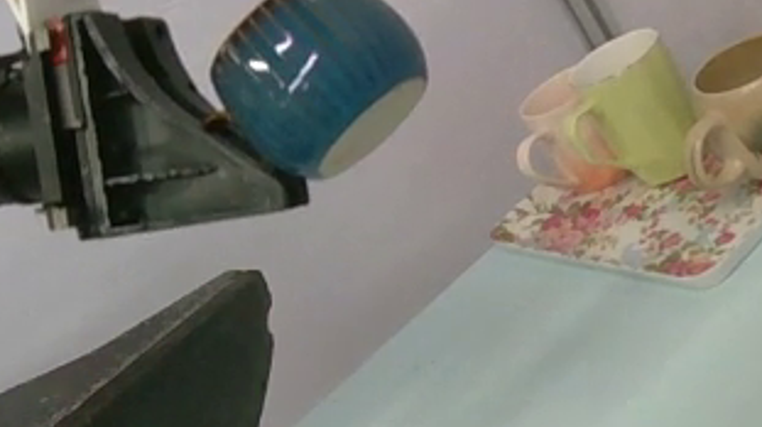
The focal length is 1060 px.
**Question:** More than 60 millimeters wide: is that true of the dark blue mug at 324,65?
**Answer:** yes

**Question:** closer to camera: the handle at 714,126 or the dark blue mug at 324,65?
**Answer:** dark blue mug

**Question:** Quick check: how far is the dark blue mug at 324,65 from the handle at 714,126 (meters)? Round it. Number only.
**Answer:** 0.40

